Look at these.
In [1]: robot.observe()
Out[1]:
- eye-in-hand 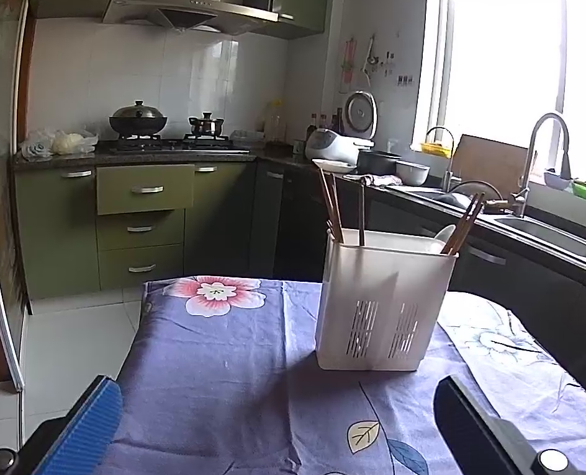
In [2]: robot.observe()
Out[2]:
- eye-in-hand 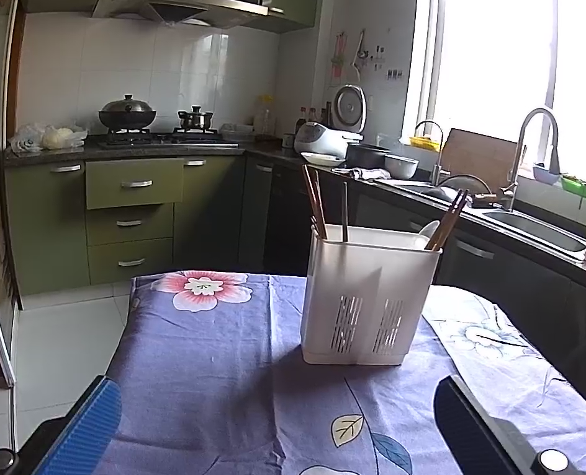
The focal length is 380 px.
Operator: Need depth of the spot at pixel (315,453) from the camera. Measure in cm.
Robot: Its depth is about 30.7 cm.
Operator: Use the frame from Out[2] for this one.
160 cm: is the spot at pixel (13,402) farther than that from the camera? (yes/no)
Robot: no
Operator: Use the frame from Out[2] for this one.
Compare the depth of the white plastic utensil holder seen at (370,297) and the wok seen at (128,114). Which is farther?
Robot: The wok is the farther one.
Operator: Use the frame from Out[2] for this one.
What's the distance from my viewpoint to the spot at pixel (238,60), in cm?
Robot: 243.0 cm from the camera.
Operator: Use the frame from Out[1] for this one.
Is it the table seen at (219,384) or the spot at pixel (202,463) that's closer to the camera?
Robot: Pretty sure it's the spot at pixel (202,463).
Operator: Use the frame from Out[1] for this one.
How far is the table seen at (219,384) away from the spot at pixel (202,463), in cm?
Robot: Just about 11.5 cm.
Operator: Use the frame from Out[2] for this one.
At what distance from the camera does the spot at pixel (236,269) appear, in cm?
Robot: It's roughly 228.1 cm from the lens.
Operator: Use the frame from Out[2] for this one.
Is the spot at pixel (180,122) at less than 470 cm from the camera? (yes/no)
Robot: yes
